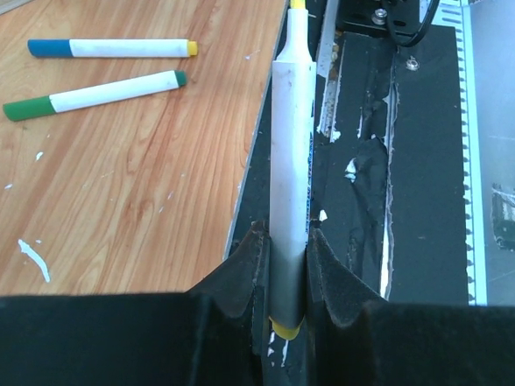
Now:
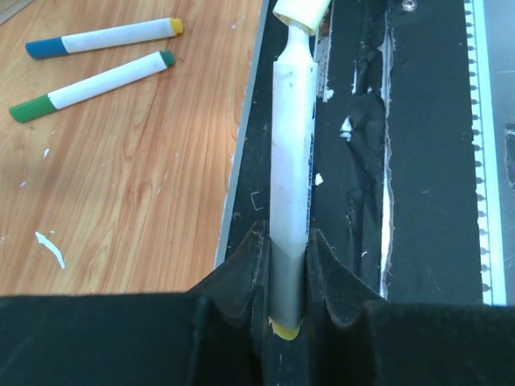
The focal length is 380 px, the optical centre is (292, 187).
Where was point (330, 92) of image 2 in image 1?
[337, 133]
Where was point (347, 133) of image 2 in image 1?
[351, 174]
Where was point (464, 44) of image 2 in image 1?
[458, 107]
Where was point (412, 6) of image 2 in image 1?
[415, 66]
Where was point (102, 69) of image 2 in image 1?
[108, 78]
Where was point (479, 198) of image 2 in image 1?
[468, 248]
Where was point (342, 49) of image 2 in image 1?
[349, 95]
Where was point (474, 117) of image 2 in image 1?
[465, 174]
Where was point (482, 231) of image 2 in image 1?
[469, 279]
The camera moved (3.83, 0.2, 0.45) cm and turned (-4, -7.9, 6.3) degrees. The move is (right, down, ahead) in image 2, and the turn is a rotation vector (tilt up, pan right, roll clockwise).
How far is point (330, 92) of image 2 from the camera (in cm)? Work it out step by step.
Same point in image 1: (337, 133)
Lens distortion: small
Without the rotation = (337, 133) rotated by (4, 7.9, -6.3) degrees = (384, 96)
Disparity in x = 384 − 330 = 54 px
Pixels from centre = 384 − 292 = 92 px
Depth = (focal length × move right − pixels from centre × move ahead) ÷ disparity = (380 × 3.83 − 92 × 0.45) ÷ 54 = (1455.4 − 41.4) ÷ 54 = 1414 ÷ 54 = 26.2 cm
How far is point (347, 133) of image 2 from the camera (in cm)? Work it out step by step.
Same point in image 1: (351, 174)
Lens distortion: small
Without the rotation = (351, 174) rotated by (4, 7.9, -6.3) degrees = (403, 137)
Disparity in x = 403 − 347 = 56 px
Pixels from centre = 403 − 292 = 111 px
Depth = (focal length × move right − pixels from centre × move ahead) ÷ disparity = (380 × 3.83 − 111 × 0.45) ÷ 56 = (1455.4 − 49.95) ÷ 56 = 1405.45 ÷ 56 = 25.1 cm
